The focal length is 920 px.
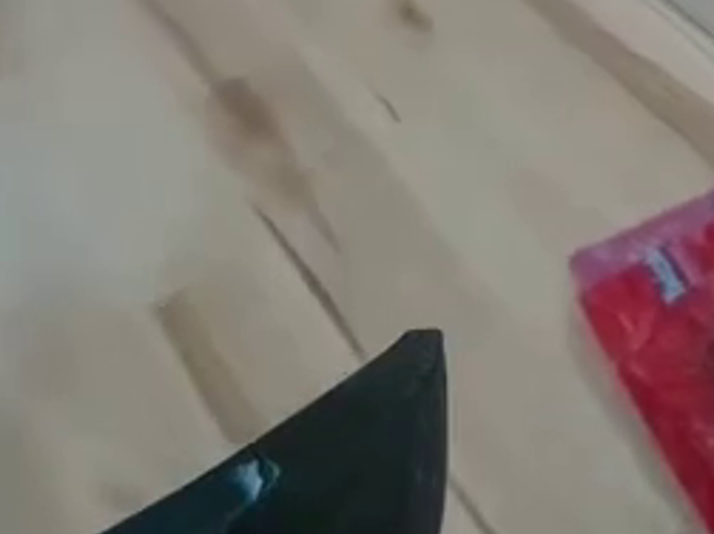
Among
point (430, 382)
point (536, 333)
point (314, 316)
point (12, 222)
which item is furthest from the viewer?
point (12, 222)

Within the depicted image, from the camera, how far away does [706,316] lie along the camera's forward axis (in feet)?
0.804

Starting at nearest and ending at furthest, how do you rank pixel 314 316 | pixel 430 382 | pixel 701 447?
pixel 430 382
pixel 701 447
pixel 314 316

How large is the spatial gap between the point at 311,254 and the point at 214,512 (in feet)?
0.781

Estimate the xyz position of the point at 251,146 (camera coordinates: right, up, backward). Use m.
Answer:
(-0.034, 0.042, -0.331)

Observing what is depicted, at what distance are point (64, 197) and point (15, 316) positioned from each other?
44 millimetres

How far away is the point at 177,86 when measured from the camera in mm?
353

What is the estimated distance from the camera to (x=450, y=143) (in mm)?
306

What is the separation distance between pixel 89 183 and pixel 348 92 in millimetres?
93

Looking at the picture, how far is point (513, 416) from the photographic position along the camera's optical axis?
260 mm

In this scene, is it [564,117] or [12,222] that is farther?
[12,222]

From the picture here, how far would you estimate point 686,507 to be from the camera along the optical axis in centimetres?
23.4

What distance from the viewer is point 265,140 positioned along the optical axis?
0.330 meters

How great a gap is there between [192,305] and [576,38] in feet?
0.504

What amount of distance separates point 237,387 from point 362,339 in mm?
39

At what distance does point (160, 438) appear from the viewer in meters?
0.292

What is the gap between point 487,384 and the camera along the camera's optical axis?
0.875 ft

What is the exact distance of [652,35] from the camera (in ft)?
0.987

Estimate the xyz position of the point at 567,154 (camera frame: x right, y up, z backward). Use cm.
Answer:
(6.7, 3.6, -29.1)

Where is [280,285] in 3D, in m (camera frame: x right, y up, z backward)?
(-0.022, -0.005, -0.303)

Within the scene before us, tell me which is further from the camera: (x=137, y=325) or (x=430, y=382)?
(x=137, y=325)

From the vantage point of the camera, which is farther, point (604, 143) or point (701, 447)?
point (604, 143)

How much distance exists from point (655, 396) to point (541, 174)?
0.272 feet
